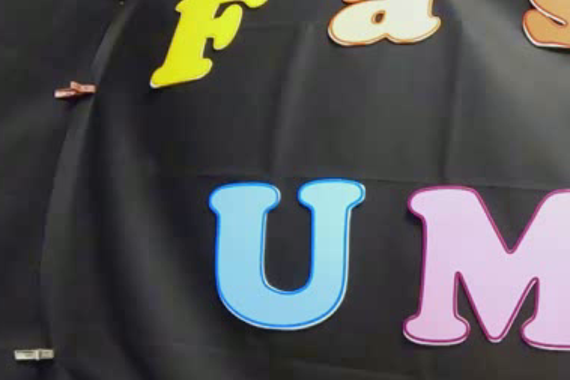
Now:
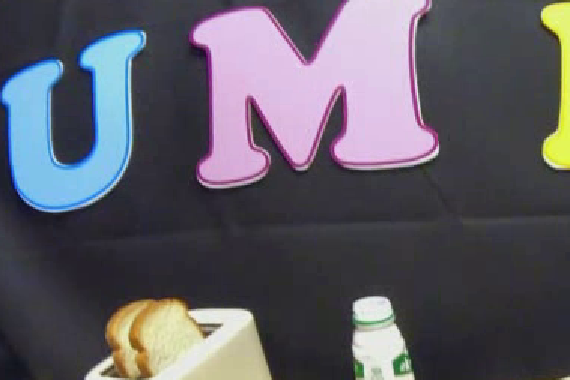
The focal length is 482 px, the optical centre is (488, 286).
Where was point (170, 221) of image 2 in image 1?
[369, 359]
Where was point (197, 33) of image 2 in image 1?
[415, 202]
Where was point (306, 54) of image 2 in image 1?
[509, 244]
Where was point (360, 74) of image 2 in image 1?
[552, 270]
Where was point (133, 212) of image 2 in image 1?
[334, 343]
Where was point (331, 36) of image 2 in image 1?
[531, 231]
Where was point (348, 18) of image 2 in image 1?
[545, 216]
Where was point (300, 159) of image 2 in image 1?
[494, 333]
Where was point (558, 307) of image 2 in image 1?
out of view
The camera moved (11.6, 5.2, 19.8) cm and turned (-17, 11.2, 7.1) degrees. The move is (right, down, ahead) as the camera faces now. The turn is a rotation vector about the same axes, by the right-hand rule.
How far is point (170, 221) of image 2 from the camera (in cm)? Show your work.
Same point in image 1: (369, 359)
Lens distortion: too large to triangulate
Estimated depth ≈ 63.7 cm
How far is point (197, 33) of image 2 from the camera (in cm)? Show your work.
Same point in image 1: (415, 202)
Lens distortion: too large to triangulate
Estimated depth ≈ 55.3 cm
